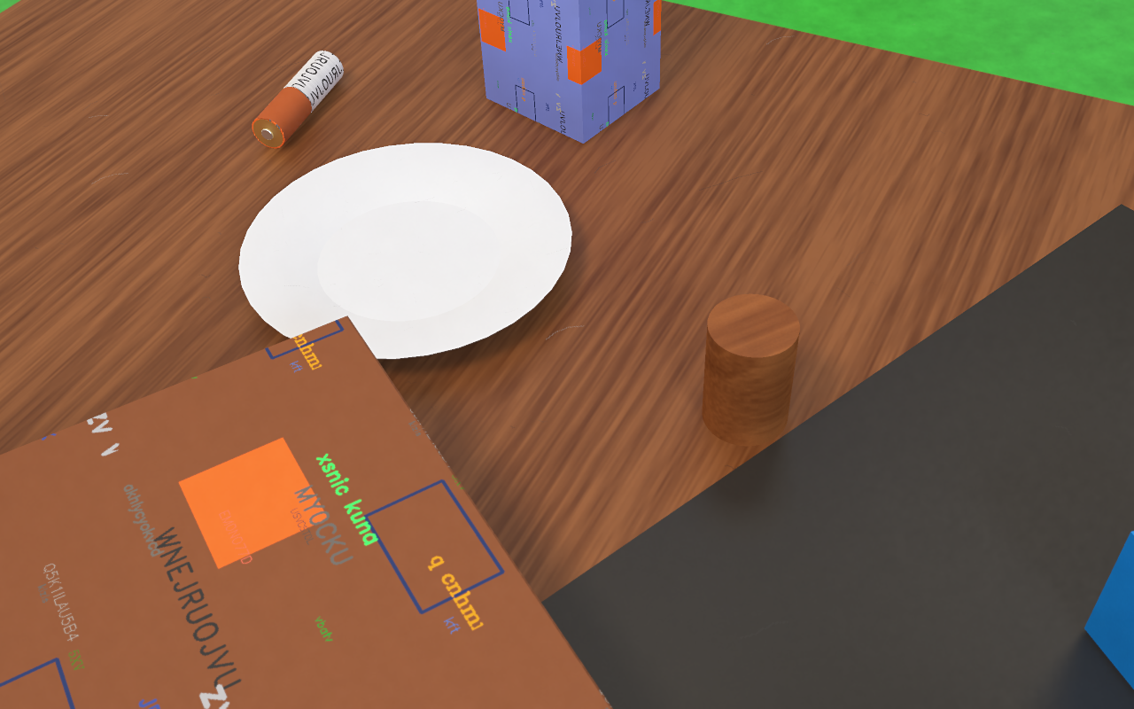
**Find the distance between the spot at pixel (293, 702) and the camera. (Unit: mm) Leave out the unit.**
338

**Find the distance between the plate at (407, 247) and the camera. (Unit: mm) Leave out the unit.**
552

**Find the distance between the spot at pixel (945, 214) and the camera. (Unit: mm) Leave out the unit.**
560

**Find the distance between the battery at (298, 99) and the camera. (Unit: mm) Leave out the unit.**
619

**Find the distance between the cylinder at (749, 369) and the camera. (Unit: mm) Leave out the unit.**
438

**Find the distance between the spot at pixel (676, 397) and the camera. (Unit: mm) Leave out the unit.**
487

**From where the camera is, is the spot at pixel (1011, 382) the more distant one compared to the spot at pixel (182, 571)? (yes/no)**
yes

